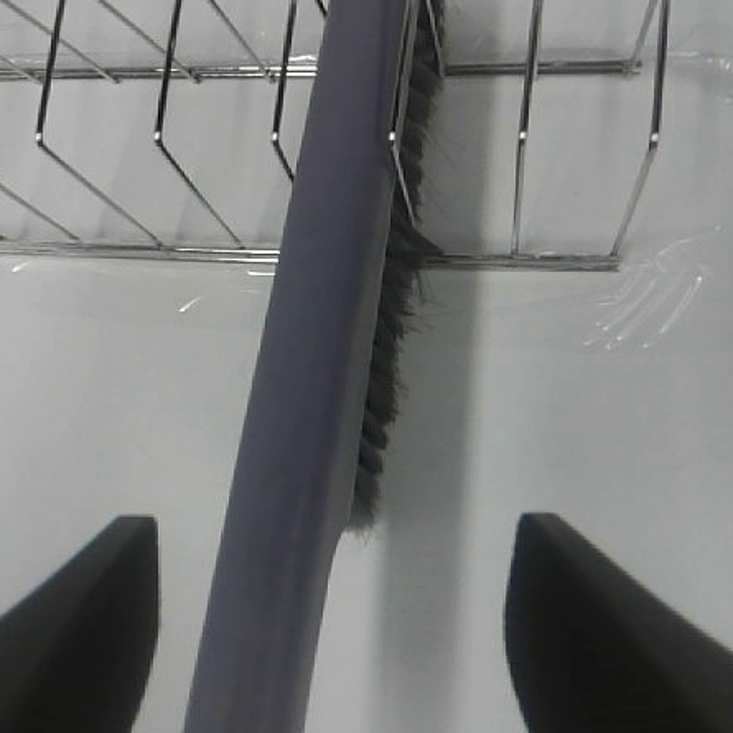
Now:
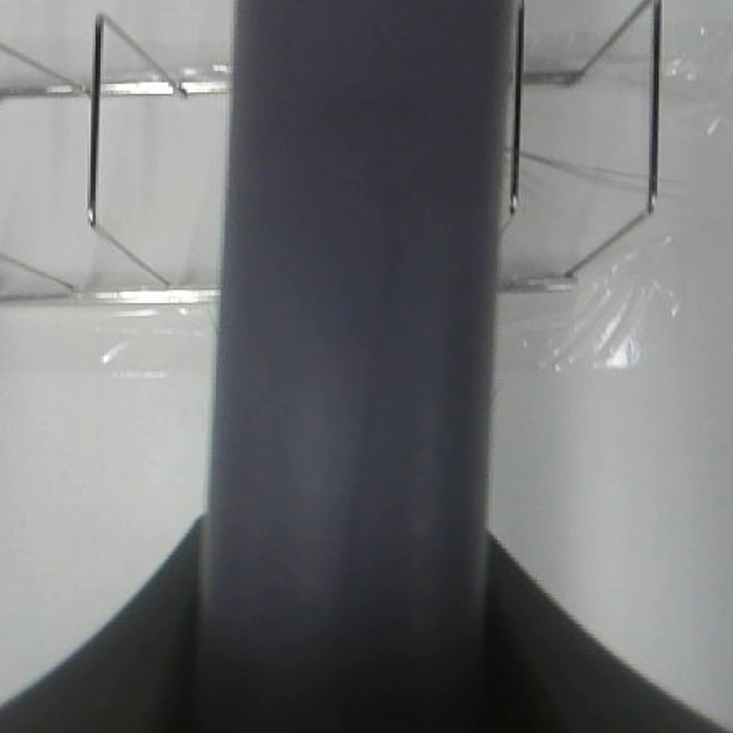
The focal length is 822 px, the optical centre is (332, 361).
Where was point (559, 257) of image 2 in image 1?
[609, 238]
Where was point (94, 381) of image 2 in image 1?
[169, 327]
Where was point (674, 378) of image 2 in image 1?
[721, 361]
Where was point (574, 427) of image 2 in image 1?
[613, 403]
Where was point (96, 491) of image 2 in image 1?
[160, 426]
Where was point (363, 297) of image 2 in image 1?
moved
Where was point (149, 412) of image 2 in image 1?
[213, 358]
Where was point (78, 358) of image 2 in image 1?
[157, 305]
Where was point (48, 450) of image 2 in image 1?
[123, 385]
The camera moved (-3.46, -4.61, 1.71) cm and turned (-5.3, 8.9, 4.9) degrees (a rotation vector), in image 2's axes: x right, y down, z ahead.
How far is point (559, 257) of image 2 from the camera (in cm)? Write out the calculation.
Same point in image 1: (609, 238)
Lens distortion: small
Corrected for the turn = (609, 238) rotated by (5.3, -8.9, -4.9) degrees = (462, 148)
Parallax in y = 148 - 257 = -109 px
Pixels from centre = 148 - 361 = -213 px
Depth = (focal length * move down - pixels from centre * move ahead) / parallax = (822 * (-4.61) - (-213) * 1.71) / (-109) = (-3789.42 - (-364.23)) / (-109) = -3425.19 / (-109) = 31.4 cm
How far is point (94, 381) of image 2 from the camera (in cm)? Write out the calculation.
Same point in image 1: (169, 327)
Lens distortion: small
Corrected for the turn = (169, 327) rotated by (5.3, -8.9, -4.9) degrees = (23, 268)
Parallax in y = 268 - 381 = -113 px
Pixels from centre = 268 - 361 = -93 px
Depth = (focal length * move down - pixels from centre * move ahead) / parallax = (822 * (-4.61) - (-93) * 1.71) / (-113) = (-3789.42 - (-159.03)) / (-113) = -3630.39 / (-113) = 32.1 cm
